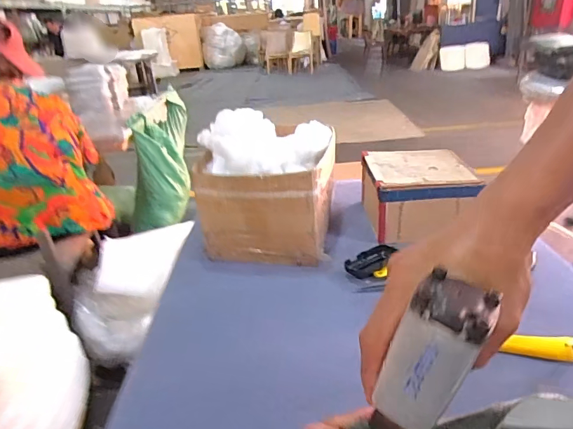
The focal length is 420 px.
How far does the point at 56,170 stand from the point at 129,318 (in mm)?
622

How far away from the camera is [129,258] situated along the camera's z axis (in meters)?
1.642

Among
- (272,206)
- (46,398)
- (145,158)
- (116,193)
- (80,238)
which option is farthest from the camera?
(116,193)

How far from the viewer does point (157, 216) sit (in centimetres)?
227.8

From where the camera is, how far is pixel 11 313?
4.126 ft

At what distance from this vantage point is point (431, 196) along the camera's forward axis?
2.713ft

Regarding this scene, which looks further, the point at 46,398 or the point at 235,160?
the point at 46,398

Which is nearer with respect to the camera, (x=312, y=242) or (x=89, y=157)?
(x=312, y=242)

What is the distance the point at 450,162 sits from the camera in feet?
3.067

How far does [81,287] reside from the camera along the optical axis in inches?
62.93

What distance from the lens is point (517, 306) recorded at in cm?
25.0

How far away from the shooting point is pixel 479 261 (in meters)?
0.259

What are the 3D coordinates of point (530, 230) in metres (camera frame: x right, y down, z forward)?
(0.152, 0.010, 0.262)

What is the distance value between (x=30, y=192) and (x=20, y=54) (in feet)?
1.644

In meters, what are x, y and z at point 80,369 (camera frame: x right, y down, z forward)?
(-0.662, 0.500, 1.355)

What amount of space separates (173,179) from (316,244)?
1607 millimetres

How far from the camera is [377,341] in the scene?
0.277 meters

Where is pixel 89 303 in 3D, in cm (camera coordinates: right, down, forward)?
(-72.0, 32.7, 154.2)

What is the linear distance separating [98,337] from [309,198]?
1.091 m

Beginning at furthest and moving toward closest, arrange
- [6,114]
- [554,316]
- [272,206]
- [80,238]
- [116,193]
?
[116,193]
[80,238]
[6,114]
[272,206]
[554,316]

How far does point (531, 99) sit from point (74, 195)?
230.1 centimetres

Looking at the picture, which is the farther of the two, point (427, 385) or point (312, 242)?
point (312, 242)

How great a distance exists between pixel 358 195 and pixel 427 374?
945mm
